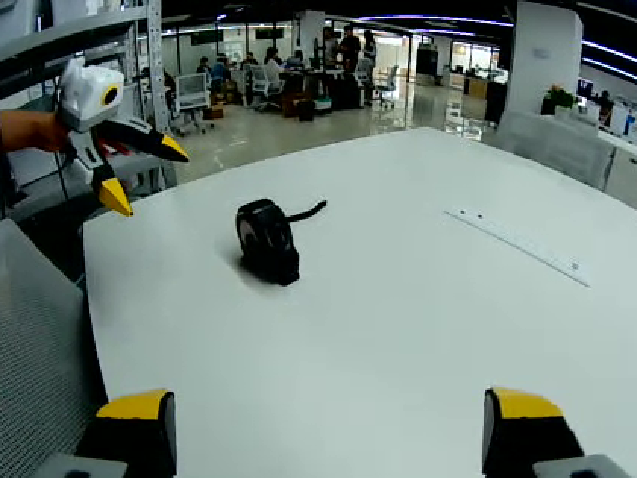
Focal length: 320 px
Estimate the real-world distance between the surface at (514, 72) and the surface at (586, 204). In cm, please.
I get 492.4 centimetres.
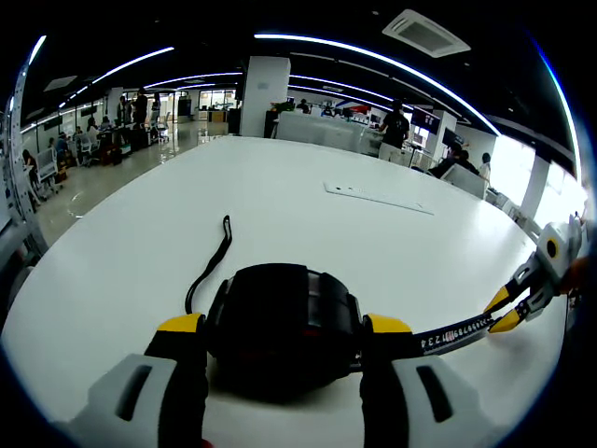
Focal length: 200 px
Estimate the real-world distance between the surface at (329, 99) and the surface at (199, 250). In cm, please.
I get 646.1 centimetres.
